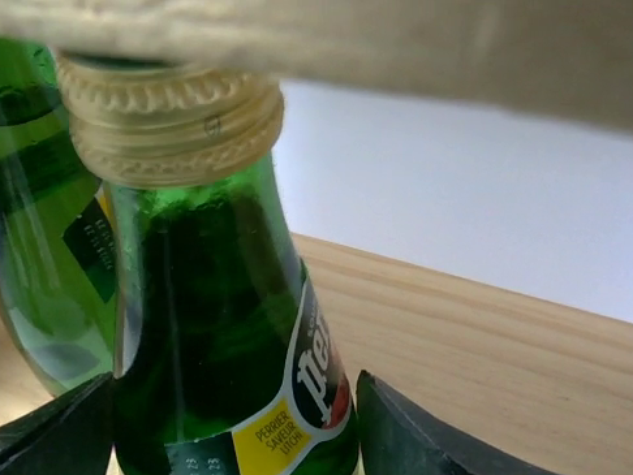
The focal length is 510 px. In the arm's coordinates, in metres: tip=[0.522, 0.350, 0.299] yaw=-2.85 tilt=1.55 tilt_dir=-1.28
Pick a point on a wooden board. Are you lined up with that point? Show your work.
Wooden board: at (556, 384)
Where the gripper would land, going straight down: (259, 464)
Offset right in the picture ≈ 0.128 m
Offset up in the picture ≈ 0.033 m
Picture right, in the arm's axes = (cos(yaw), sin(yaw)) = (cos(-2.85), sin(-2.85)) = (-0.958, -0.287)
Picture up, in the arm's axes = (-sin(yaw), cos(yaw)) = (0.287, -0.958)
Move = offset right × picture right + offset up × picture up = 0.128 × (-0.958, -0.287) + 0.033 × (0.287, -0.958) = (-0.113, -0.068) m
Target = tip + move = (0.522, 0.350) + (-0.113, -0.068) = (0.409, 0.282) m
Distance to move = √((-0.113)² + (-0.068)²) = 0.132 m
Lined up (within 0.02 m)? 0.132 ≥ 0.02, so no
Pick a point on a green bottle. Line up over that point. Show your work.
Green bottle: at (236, 434)
Where the gripper would land, going straight down: (259, 464)
Offset right in the picture ≈ 0.004 m
Offset up in the picture ≈ -0.033 m (measured in the arm's xy plane; from this camera angle, the point appears above the landing spot)
Picture right, in the arm's axes = (cos(yaw), sin(yaw)) = (cos(-2.85), sin(-2.85)) = (-0.958, -0.287)
Picture up, in the arm's axes = (-sin(yaw), cos(yaw)) = (0.287, -0.958)
Move = offset right × picture right + offset up × picture up = 0.004 × (-0.958, -0.287) + (-0.033) × (0.287, -0.958) = (-0.013, 0.030) m
Target = tip + move = (0.522, 0.350) + (-0.013, 0.030) = (0.509, 0.380) m
Distance to move = √((-0.013)² + 0.030²) = 0.033 m
Lined up before the move (within 0.02 m)? 0.033 ≥ 0.02, so no
